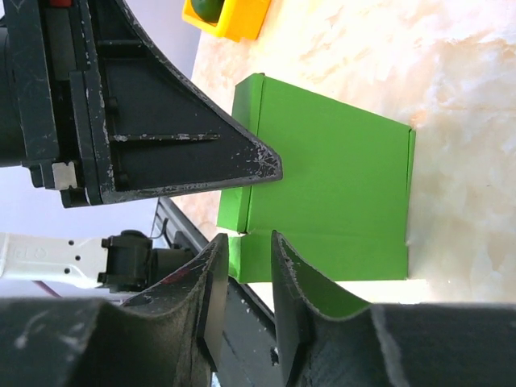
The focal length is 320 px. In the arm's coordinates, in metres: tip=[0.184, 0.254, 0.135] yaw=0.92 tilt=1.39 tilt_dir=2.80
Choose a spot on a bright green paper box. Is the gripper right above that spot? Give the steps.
Bright green paper box: at (339, 201)
Going straight down, the gripper lands at: (346, 251)
Gap right in the image: about 0.004 m
Gap up in the image: about 0.027 m
Image right, in the arm's axes = (cos(yaw), sin(yaw)) = (cos(0.92), sin(0.92)) = (0.606, 0.796)
Image up, in the arm's axes = (-sin(yaw), cos(yaw)) = (-0.796, 0.606)
Move = gap right * image right + gap up * image up = 0.004 * (0.606, 0.796) + 0.027 * (-0.796, 0.606) = (-0.019, 0.020) m
Goal = tip + move = (0.184, 0.254) + (-0.019, 0.020) = (0.165, 0.274) m
Distance to move = sqrt((-0.019)^2 + 0.020^2) = 0.028 m
Lined up (within 0.02 m)? 0.028 >= 0.02, so no
